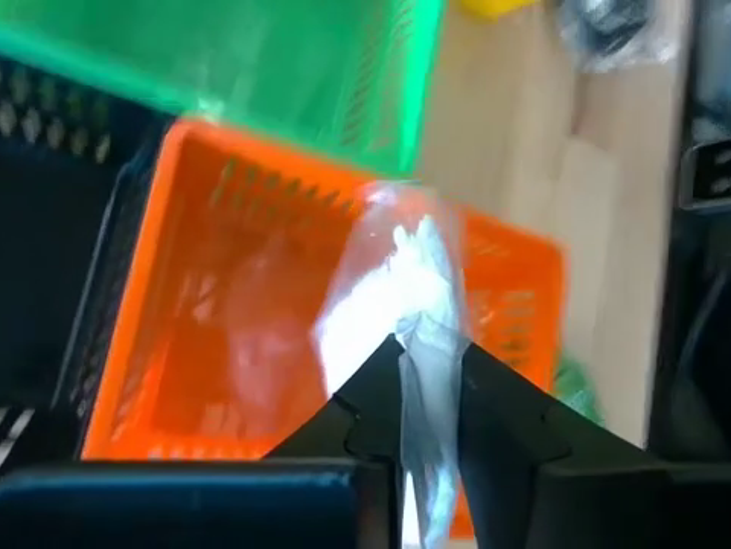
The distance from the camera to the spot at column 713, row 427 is 12.4 inches.
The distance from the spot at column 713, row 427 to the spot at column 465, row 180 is 9.6 inches.
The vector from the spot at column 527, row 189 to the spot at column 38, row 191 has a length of 8.4 inches.
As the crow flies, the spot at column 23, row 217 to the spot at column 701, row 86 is 15.1 inches.
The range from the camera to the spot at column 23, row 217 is 6.5 inches.
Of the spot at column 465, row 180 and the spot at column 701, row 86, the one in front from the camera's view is the spot at column 465, row 180.
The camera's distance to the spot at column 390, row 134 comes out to 6.8 inches.
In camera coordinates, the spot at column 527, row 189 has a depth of 10.0 inches.
